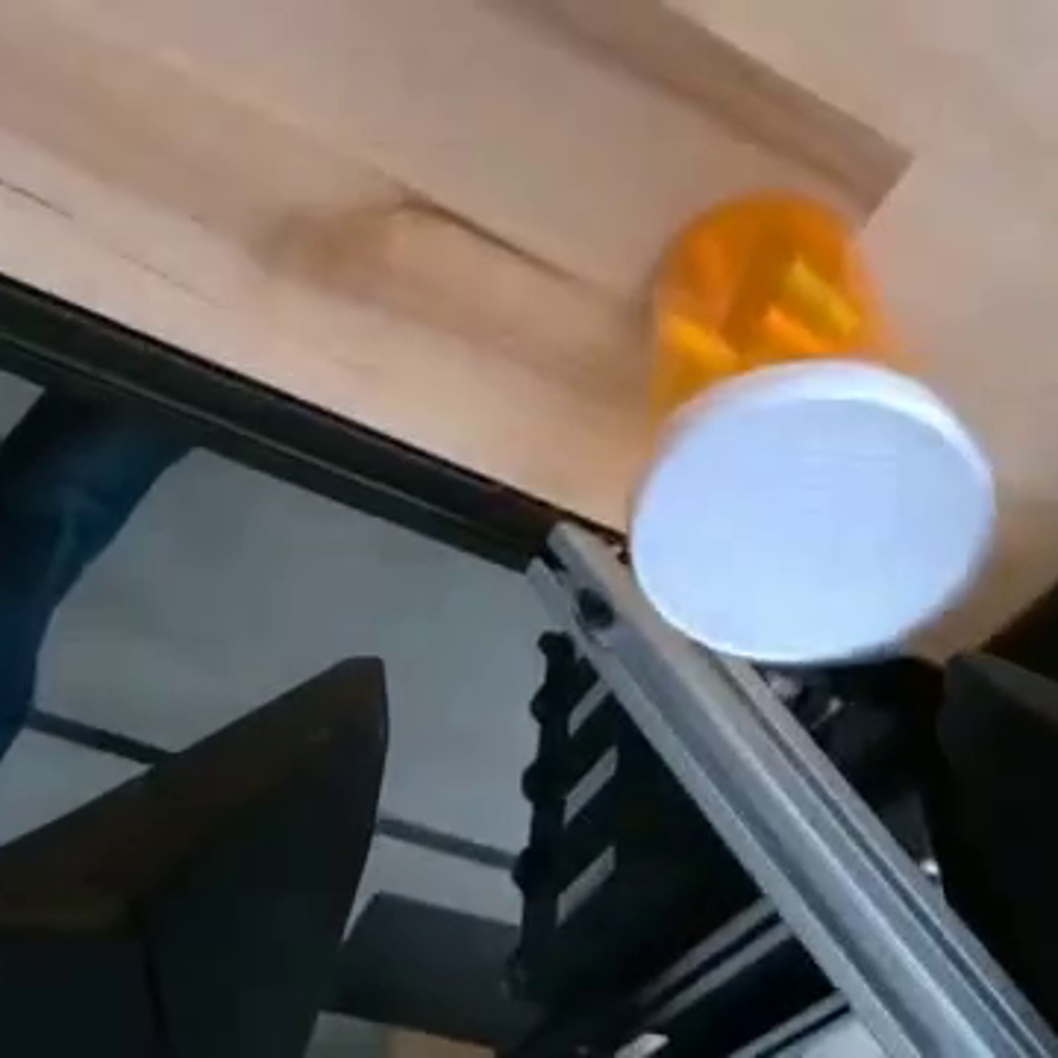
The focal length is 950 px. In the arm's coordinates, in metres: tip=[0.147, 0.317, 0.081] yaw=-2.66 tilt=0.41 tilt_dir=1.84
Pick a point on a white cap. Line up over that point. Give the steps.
White cap: pixel (789, 442)
Spot straight below the gripper: (682, 572)
Offset right in the picture ≈ 0.011 m
Offset up in the picture ≈ 0.021 m
Picture right, in the arm's axes = (cos(yaw), sin(yaw)) = (cos(-2.66), sin(-2.66)) = (-0.886, -0.463)
Picture up, in the arm's axes = (-sin(yaw), cos(yaw)) = (0.463, -0.886)
Move = offset right × picture right + offset up × picture up = 0.011 × (-0.886, -0.463) + 0.021 × (0.463, -0.886) = (0.000, -0.024) m
Target = tip + move = (0.147, 0.317) + (0.000, -0.024) = (0.147, 0.293) m
Length of the move = √(0.000² + (-0.024)²) = 0.024 m
Lined up before the move (within 0.02 m)? 0.024 ≥ 0.02, so no
